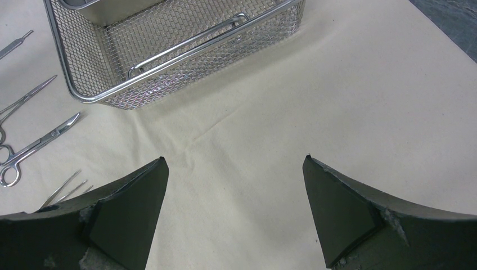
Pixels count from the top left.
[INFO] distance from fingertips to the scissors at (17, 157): 319 mm
